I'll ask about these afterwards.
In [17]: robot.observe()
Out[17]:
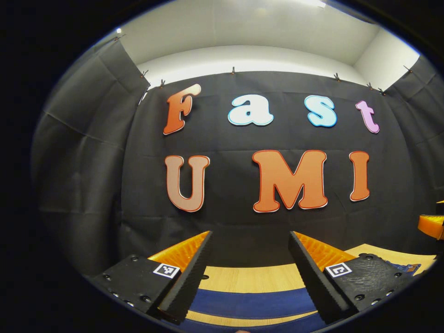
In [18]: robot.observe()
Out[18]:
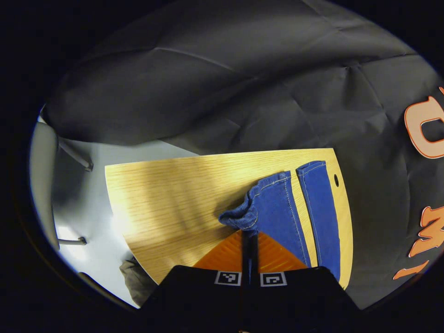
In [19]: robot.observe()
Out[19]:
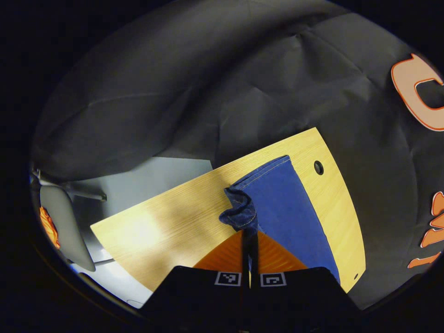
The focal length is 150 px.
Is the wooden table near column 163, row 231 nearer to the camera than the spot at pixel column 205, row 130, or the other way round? The wooden table near column 163, row 231.
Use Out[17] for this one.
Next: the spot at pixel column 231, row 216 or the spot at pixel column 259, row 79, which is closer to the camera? The spot at pixel column 231, row 216.
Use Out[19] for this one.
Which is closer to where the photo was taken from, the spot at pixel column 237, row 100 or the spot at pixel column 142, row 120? The spot at pixel column 142, row 120.
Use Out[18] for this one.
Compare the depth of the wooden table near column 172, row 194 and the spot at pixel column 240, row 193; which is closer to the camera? The wooden table near column 172, row 194.
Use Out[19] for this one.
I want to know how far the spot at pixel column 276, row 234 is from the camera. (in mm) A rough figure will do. 296 mm.
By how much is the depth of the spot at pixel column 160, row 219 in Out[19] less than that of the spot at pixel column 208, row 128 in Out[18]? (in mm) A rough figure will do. 563 mm.
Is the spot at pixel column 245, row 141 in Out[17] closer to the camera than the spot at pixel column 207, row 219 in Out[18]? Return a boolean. False
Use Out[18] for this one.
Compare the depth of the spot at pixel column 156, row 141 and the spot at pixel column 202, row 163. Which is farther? The spot at pixel column 156, row 141.
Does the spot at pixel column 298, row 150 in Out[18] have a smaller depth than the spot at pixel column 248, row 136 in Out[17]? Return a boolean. True
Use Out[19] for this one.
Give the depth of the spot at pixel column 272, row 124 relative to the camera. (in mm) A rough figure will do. 636 mm.
